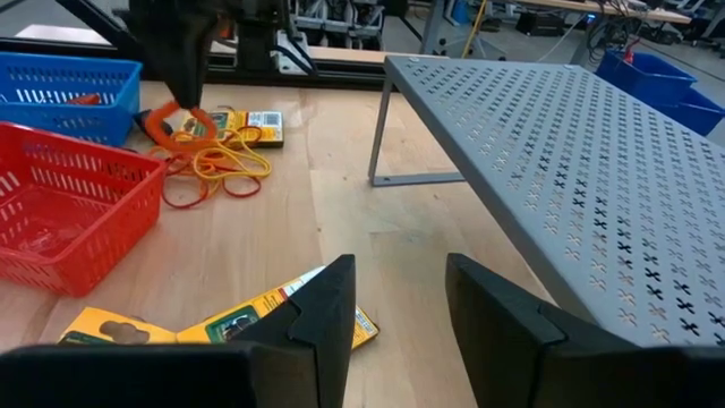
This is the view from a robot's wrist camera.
range the surface at (568, 19) to the surface at (705, 228) (mm) = 4656
the surface at (700, 331) depth value (mm) = 136
the surface at (355, 135) depth estimate (mm) = 477
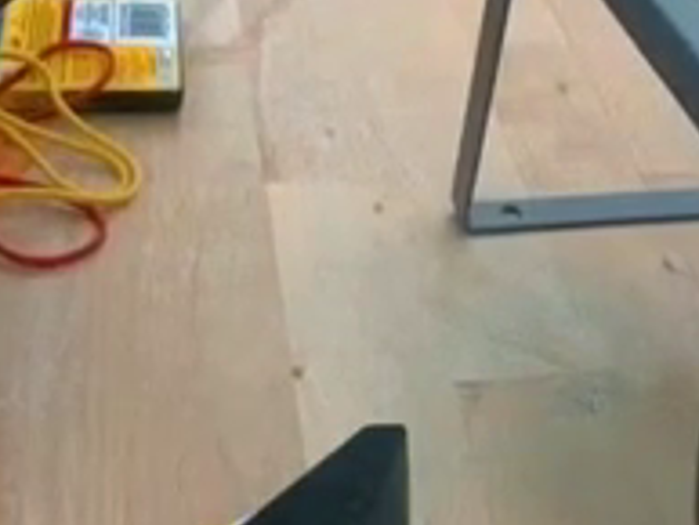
range the surface at (574, 95) to the surface at (534, 468) (mm) = 202
the surface at (599, 139) depth value (mm) = 452
the surface at (168, 349) depth estimate (mm) = 346
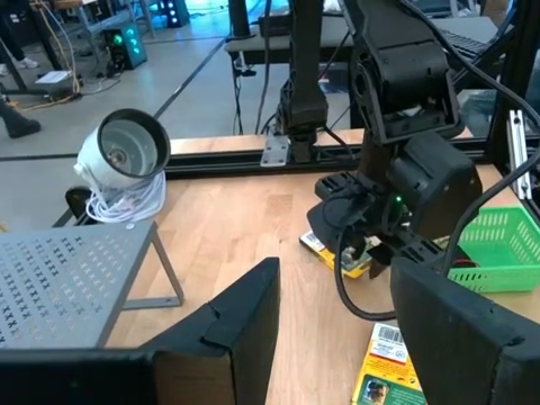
range the surface at (56, 113) to the surface at (212, 114) (mm) = 1654
the surface at (261, 280) depth value (mm) = 88
the surface at (18, 136) depth estimate (mm) = 3336
